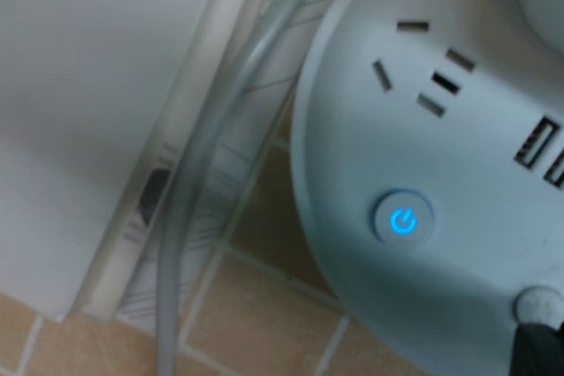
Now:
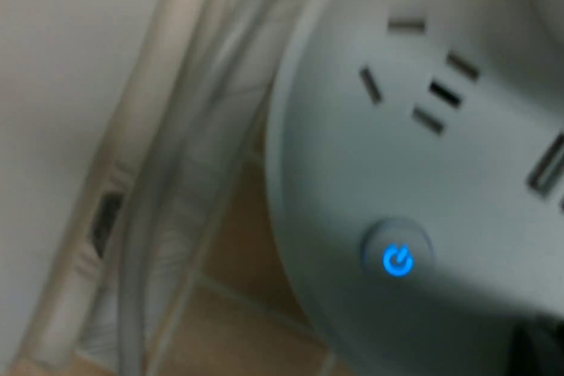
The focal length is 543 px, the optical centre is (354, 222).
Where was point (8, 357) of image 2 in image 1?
[68, 309]
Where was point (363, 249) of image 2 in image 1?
[374, 214]
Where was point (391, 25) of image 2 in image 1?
[399, 25]
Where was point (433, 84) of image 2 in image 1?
[435, 74]
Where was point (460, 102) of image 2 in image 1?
[458, 90]
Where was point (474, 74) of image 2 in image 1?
[470, 66]
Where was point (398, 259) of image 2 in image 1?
[403, 219]
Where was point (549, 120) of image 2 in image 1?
[535, 105]
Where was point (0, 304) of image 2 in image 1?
[63, 262]
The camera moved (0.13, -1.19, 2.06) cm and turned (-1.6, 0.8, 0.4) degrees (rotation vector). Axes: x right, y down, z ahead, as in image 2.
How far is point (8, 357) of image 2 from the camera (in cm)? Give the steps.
Same point in image 1: (68, 309)
Lens distortion: small
Corrected for the turn = (68, 309) rotated by (1.6, -0.8, -0.4) degrees = (60, 296)
Disparity in y = 296 - 357 = -61 px
Pixels from centre = 296 - 222 = 74 px
Depth = (focal length * move down - pixels from centre * move ahead) / disparity = (543 * (-1.19) - 74 * 2.06) / (-61) = (-646.17 - 152.44) / (-61) = -798.61 / (-61) = 13.1 cm
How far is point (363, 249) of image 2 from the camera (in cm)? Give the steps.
Same point in image 1: (374, 214)
Lens distortion: small
Corrected for the turn = (374, 214) rotated by (1.6, -0.8, -0.4) degrees = (366, 199)
Disparity in y = 199 - 249 = -50 px
Pixels from centre = 199 - 222 = -23 px
Depth = (focal length * move down - pixels from centre * move ahead) / disparity = (543 * (-1.19) - (-23) * 2.06) / (-50) = (-646.17 - (-47.38)) / (-50) = -598.79 / (-50) = 12.0 cm
